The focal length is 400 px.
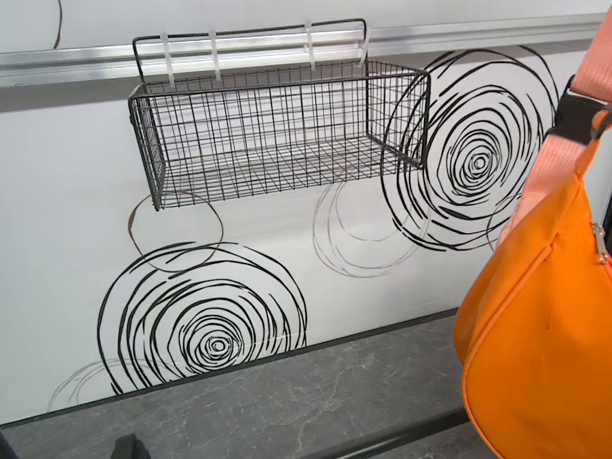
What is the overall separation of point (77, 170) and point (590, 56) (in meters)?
0.547

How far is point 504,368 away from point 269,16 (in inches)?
17.25

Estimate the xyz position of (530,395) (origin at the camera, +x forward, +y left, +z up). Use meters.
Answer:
(0.291, -0.174, -0.120)

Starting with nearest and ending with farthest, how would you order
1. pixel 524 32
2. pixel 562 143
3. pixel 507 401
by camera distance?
pixel 507 401 → pixel 562 143 → pixel 524 32

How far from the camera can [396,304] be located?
708 millimetres

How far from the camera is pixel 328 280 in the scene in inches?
26.03

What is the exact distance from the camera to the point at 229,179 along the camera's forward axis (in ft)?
1.826

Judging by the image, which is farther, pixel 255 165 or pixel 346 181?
pixel 346 181

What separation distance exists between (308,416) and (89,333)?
33.7cm

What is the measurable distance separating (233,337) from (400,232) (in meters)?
0.319

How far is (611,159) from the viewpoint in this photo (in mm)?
708

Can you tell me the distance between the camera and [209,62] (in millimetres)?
464

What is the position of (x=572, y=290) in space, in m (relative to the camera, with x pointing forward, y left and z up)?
(0.261, -0.182, -0.039)

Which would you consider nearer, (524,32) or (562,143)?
(562,143)

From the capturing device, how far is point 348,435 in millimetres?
494

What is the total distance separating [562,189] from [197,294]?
1.633ft

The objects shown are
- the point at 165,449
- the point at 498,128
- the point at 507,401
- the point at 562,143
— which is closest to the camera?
the point at 507,401

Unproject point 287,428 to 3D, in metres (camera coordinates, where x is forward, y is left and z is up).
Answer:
(0.512, 0.023, -0.246)

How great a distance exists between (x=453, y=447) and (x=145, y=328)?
460 mm

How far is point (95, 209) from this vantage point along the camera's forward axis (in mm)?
537

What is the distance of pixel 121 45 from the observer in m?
0.446

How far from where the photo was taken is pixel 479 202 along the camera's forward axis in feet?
2.228

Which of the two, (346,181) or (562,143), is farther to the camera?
(346,181)
